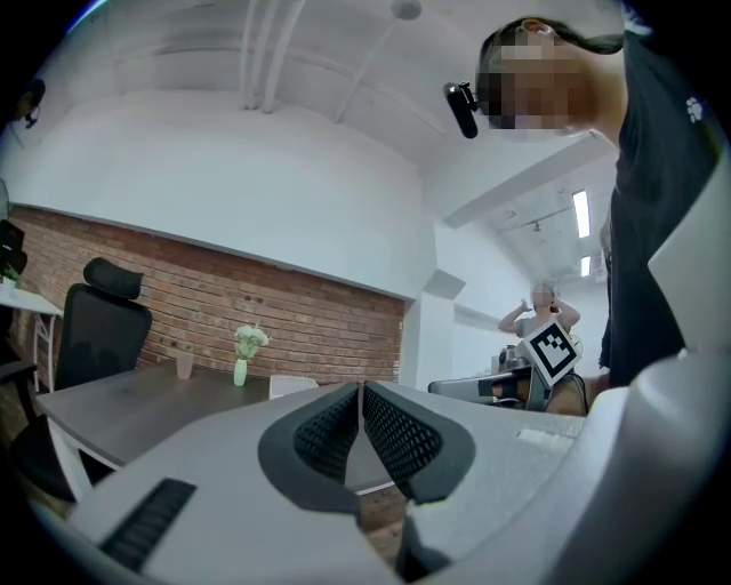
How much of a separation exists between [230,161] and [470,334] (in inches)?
110.22

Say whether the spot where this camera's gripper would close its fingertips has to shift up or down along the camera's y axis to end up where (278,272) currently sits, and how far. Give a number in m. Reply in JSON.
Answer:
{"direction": "up", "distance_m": 0.189}

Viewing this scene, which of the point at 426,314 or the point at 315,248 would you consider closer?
the point at 315,248

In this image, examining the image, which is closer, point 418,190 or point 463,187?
point 463,187

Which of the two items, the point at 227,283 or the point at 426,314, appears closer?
the point at 227,283

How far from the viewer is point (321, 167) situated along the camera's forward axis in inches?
45.97

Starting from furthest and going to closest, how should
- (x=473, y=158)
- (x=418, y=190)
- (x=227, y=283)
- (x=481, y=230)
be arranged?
(x=481, y=230)
(x=418, y=190)
(x=473, y=158)
(x=227, y=283)

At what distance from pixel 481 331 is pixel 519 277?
2023mm

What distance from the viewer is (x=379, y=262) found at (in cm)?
124.4

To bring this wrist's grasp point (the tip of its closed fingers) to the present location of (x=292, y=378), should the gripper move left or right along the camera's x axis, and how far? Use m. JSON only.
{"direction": "left", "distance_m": 0.353}

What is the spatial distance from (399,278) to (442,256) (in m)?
0.387

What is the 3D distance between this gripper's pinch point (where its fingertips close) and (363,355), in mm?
1161

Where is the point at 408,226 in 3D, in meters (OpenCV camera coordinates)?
(0.385, -0.603, 1.471)

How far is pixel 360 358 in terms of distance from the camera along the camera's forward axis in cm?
118.6

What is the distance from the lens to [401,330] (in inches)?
55.12

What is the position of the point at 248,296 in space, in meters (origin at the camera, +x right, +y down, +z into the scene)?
(-0.703, 0.017, 0.920)

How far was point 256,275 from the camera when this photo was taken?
962mm

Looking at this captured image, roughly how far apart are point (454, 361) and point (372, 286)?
1.253 meters

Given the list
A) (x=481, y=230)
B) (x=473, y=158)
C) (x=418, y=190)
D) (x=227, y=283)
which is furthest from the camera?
(x=481, y=230)

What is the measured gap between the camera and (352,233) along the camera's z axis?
1.182 meters

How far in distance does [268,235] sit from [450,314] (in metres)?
1.512

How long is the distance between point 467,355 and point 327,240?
192.1 cm

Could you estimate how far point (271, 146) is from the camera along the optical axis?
0.995 meters

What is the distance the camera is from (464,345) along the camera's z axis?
176.2 cm

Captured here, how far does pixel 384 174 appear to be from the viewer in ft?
4.898

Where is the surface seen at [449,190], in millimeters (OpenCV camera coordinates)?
(776, -959, 1364)

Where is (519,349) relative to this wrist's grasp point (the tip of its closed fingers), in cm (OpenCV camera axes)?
(20.6, 2.4, 7.7)
